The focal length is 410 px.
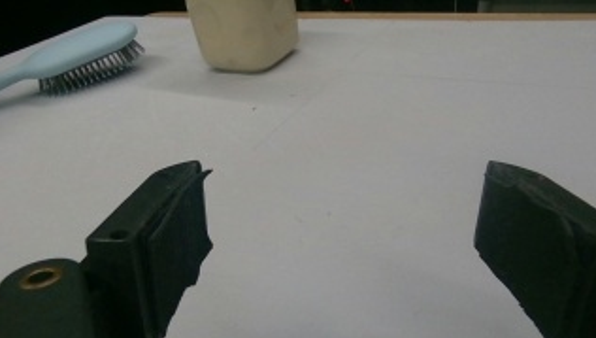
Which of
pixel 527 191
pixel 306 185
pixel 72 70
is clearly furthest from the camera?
pixel 72 70

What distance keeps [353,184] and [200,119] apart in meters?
0.15

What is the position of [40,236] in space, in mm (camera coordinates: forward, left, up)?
(229, 143, -38)

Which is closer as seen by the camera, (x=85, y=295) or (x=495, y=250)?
(x=85, y=295)

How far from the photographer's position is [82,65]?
0.41 metres

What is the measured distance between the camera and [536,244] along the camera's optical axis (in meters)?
0.08

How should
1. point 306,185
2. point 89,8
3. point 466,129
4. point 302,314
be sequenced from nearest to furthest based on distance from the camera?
1. point 302,314
2. point 306,185
3. point 466,129
4. point 89,8

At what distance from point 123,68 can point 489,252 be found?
17.44 inches

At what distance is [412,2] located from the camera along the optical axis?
167.8 centimetres

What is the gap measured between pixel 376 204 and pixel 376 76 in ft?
0.54

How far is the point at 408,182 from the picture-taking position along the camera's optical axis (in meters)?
0.22

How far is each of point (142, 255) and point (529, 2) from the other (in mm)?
1758

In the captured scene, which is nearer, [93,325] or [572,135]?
[93,325]

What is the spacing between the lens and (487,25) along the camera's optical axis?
1.327 ft

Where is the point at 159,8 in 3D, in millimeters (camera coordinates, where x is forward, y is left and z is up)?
(1629, 542, 628)

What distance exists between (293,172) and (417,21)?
0.960ft

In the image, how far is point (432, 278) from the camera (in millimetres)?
167

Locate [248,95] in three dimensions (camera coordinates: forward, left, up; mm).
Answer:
(345, 41, 61)

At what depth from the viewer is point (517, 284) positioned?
85 millimetres

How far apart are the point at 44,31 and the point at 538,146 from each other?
1.43 metres

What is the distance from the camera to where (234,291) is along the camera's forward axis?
177mm

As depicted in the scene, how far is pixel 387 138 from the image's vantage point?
0.845 feet

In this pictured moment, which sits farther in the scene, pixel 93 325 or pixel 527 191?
pixel 527 191
